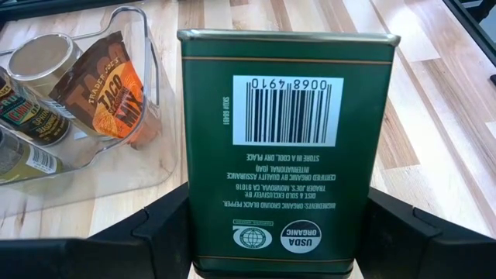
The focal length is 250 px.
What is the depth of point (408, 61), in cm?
32.6
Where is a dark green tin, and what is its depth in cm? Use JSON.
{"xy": [283, 147], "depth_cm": 7.1}
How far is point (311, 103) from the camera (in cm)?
6.6
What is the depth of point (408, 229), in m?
0.064
